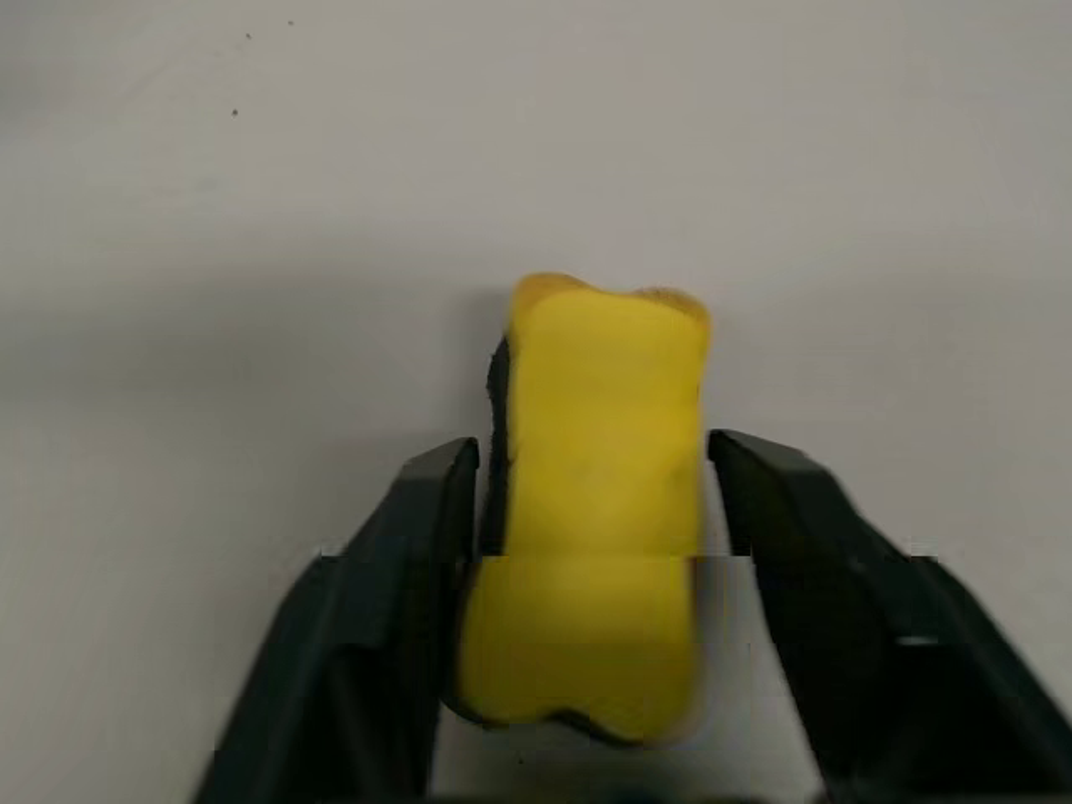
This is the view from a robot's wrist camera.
Question: How long does the yellow eraser measure from end to end in millimetres?
Answer: 65 mm.

Question: Planning a pinch grasp on the yellow eraser: how wide is it in millimetres?
Answer: 30 mm.

